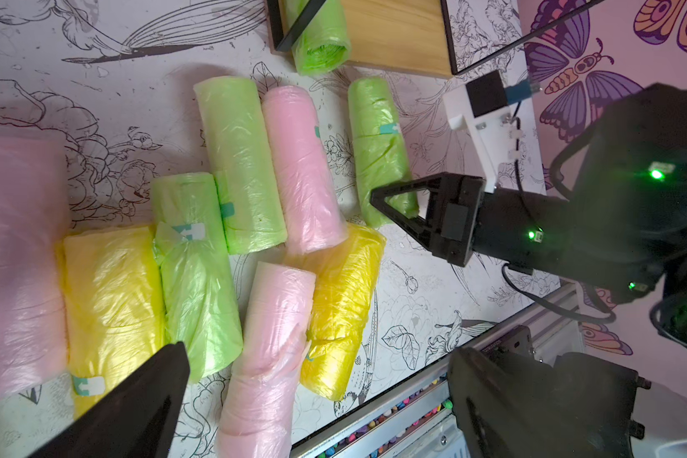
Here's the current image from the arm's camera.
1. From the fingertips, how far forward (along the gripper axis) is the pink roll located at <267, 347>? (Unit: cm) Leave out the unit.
8.4
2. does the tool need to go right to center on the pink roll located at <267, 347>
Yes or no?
No
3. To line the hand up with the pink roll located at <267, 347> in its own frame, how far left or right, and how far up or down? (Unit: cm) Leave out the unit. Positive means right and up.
-4.1, -10.2
